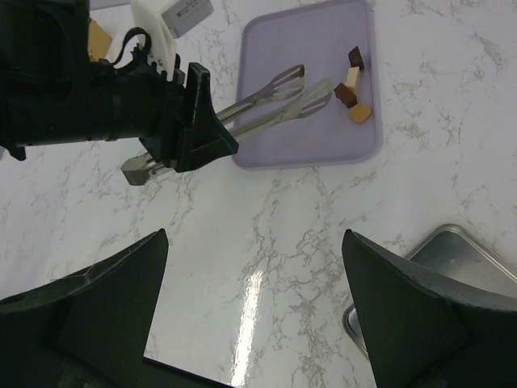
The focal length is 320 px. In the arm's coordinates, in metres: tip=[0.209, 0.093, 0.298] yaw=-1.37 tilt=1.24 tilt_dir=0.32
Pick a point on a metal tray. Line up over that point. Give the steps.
Metal tray: at (451, 252)
Spot straight below the gripper: (329, 284)
Error right in the image ≈ 0.145 m
Error up in the image ≈ 0.031 m
Image right, in the arm's axes = (cos(yaw), sin(yaw)) = (cos(-1.37), sin(-1.37)) = (0.199, -0.980)
Image up, in the arm's axes = (-sin(yaw), cos(yaw)) = (0.980, 0.199)
Move = error right × image right + error up × image up = 0.145 × (0.199, -0.980) + 0.031 × (0.980, 0.199) = (0.059, -0.136) m
Goal = tip + move = (0.209, 0.093) + (0.059, -0.136) = (0.268, -0.043) m
Length of the move = √(0.059² + (-0.136)²) = 0.148 m
Lined up already (within 0.02 m)? 0.148 ≥ 0.02, so no
